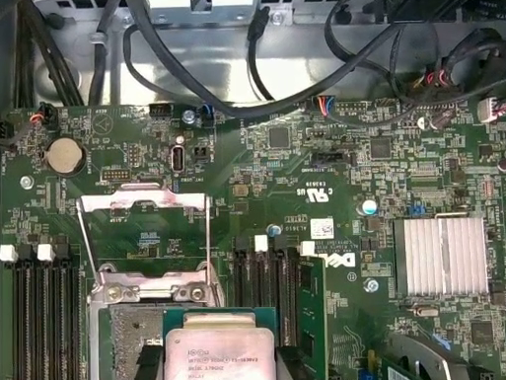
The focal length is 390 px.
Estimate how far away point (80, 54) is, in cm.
24.8
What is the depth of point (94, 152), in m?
0.226
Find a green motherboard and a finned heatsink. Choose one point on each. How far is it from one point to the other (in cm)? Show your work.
Green motherboard: at (305, 189), depth ≈ 22.3 cm
Finned heatsink: at (441, 253), depth ≈ 20.8 cm
Difference in the image plane ≈ 7.8 cm
Depth difference = 22.3 - 20.8 = 1.5 cm
Straight-line distance = √(difference in the image plane² + depth difference²) = √(7.8² + 1.5²) = 7.9 cm
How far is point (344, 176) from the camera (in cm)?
22.3
